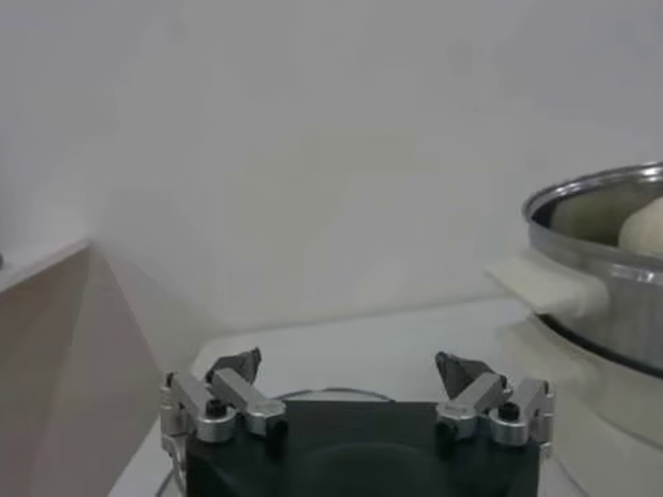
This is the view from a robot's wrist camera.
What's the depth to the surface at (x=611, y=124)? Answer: From the viewpoint of this photo, the surface at (x=611, y=124) is 0.615 m away.
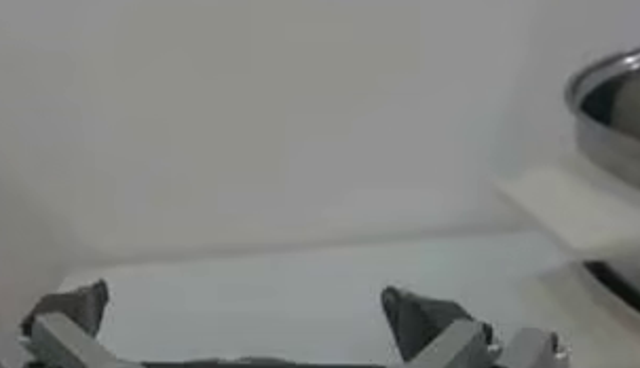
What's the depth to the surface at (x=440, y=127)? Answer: From the viewpoint of this photo, the surface at (x=440, y=127) is 0.687 m away.
